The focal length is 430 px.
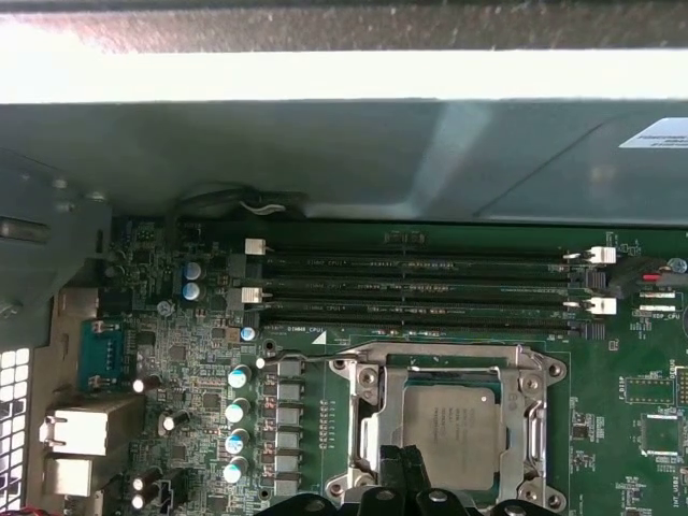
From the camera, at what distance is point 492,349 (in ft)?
0.60

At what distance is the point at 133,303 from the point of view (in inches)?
7.77

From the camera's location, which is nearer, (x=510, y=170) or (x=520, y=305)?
(x=510, y=170)

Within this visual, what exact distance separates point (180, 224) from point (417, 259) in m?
0.11

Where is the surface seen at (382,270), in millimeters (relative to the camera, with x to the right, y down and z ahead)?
(17, 3, 190)

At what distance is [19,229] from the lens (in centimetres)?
12.0

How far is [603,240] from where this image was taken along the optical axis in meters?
0.18

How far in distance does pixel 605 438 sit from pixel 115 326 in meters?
0.22

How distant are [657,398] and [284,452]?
162 millimetres

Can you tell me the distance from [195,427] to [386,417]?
0.09 meters

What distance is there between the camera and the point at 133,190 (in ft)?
0.50

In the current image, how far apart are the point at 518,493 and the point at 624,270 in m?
0.10

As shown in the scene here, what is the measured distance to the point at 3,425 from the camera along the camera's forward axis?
151 mm

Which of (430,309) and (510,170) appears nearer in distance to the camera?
(510,170)

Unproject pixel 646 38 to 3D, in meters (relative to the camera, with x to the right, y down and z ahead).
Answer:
(0.031, -0.023, 0.043)

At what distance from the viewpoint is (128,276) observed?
198 millimetres

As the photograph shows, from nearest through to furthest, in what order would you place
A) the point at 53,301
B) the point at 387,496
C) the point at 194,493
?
the point at 387,496 → the point at 53,301 → the point at 194,493

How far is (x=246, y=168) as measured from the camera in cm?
13.3

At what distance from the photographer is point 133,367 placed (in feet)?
0.64

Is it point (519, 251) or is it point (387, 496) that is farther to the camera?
point (519, 251)

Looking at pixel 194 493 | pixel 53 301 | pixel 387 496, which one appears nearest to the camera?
pixel 387 496

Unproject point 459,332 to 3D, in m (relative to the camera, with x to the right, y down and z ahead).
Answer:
(0.050, 0.030, 0.186)

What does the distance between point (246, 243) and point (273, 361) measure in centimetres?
5.4
